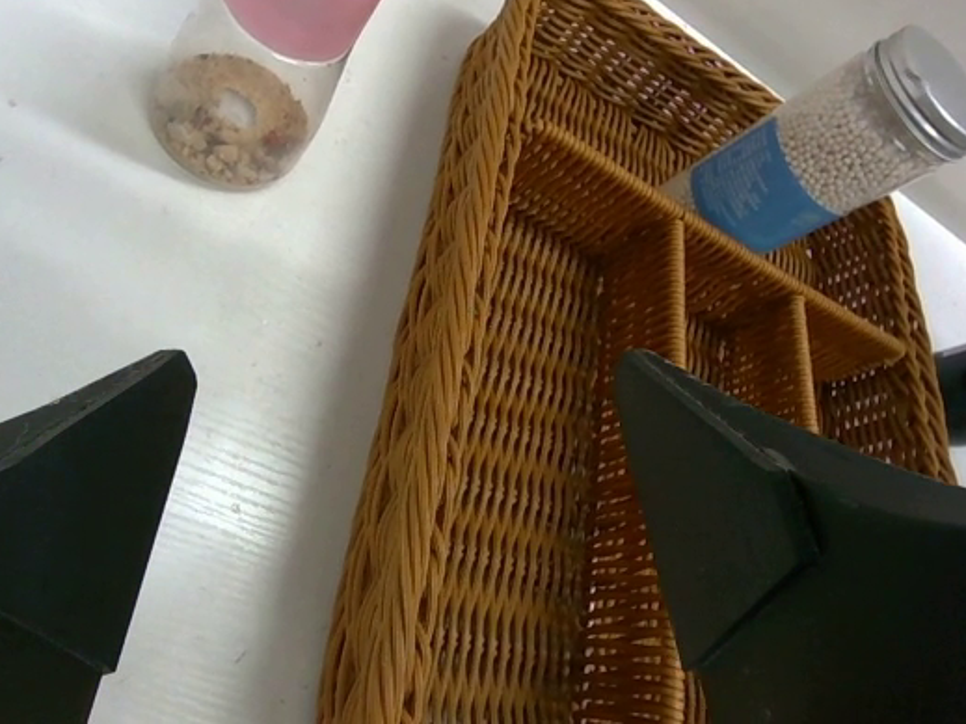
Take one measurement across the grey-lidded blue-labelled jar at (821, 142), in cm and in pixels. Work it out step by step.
Actual span ≈ 5.5 cm
Edge pixels: (797, 97), (856, 207)
Apparent span = sqrt((856 - 797)^2 + (207 - 97)^2) = 125 px
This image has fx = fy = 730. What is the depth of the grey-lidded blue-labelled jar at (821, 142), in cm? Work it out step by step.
Distance = focal length * actual span / apparent span = 730 * 5.5 / 125 = 32.1 cm
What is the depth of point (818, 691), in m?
0.075
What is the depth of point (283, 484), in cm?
25.5
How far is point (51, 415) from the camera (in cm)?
10.6
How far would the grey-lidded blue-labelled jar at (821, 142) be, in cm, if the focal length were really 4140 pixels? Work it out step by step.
Distance = focal length * actual span / apparent span = 4140 * 5.5 / 125 = 182.2 cm
